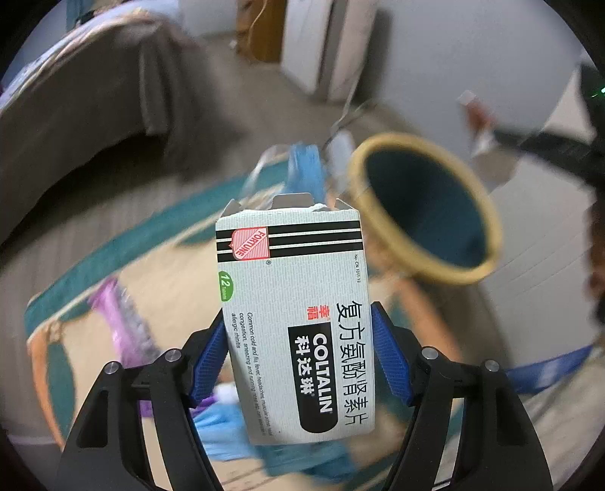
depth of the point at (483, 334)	44.8 cm.
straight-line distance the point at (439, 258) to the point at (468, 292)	22.1 cm.
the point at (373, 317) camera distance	10.3 cm.
